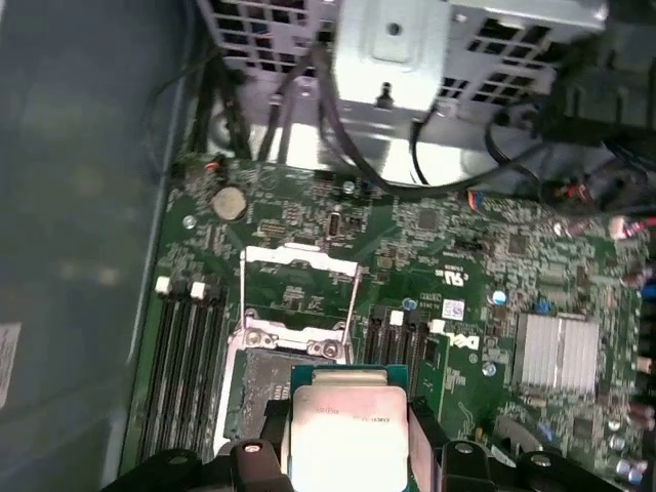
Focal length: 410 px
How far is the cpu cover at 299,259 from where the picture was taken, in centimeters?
25.1 centimeters

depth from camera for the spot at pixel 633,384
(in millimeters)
247 millimeters

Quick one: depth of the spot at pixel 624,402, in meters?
0.246 meters

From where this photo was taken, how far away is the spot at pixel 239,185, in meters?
0.255 meters

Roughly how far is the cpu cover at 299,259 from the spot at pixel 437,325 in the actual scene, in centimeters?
8.9 centimeters

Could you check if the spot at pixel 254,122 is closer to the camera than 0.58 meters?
yes

